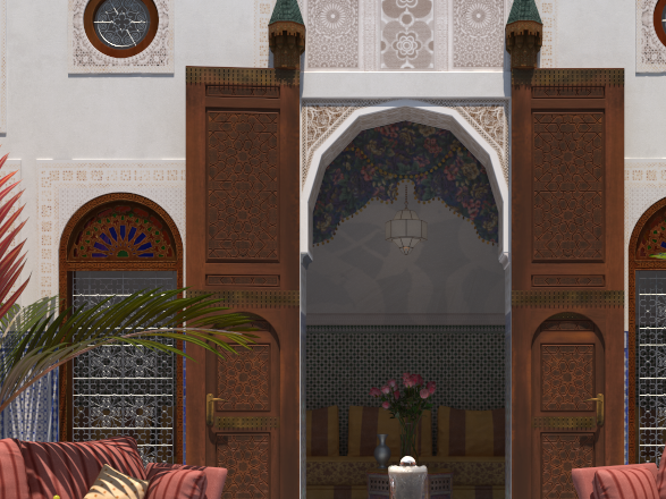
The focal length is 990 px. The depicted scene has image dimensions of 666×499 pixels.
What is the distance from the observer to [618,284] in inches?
197

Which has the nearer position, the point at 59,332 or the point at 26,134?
the point at 59,332

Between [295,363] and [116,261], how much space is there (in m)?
1.08

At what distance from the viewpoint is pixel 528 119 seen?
517 centimetres

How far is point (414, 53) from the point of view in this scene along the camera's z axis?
17.5 feet

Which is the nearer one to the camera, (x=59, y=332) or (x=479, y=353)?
(x=59, y=332)

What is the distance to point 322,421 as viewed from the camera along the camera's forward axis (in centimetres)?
713

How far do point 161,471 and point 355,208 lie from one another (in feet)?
6.39

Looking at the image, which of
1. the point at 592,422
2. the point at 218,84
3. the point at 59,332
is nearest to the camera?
the point at 59,332

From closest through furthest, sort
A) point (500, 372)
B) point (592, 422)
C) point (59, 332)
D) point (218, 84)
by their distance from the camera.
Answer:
1. point (59, 332)
2. point (592, 422)
3. point (218, 84)
4. point (500, 372)

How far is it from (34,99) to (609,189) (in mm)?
3002

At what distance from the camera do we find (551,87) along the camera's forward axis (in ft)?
17.0

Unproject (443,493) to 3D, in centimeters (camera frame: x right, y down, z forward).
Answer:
(66, 146, 580)

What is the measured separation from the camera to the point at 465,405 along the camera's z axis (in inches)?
287

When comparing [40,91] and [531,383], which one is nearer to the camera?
[531,383]

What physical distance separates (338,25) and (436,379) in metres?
2.96

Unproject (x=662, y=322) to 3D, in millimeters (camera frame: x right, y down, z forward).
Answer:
(2453, 535, 7278)

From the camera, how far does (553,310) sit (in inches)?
197

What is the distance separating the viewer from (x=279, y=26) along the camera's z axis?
5.27 metres

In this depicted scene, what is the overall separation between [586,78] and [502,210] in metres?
0.78

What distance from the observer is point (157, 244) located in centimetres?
530

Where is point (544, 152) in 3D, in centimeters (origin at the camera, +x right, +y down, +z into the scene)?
(108, -49, 514)

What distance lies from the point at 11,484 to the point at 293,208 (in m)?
1.99
